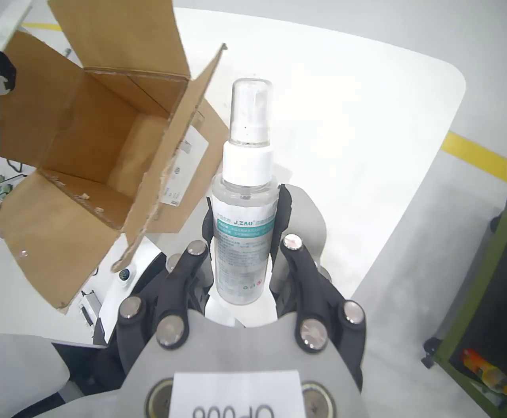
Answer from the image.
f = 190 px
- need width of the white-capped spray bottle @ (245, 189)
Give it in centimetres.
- Close to 3.4 cm.
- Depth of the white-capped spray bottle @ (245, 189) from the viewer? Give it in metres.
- The white-capped spray bottle @ (245, 189) sits about 0.095 m away.
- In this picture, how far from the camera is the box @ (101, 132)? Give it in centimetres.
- It's 45.0 cm away.
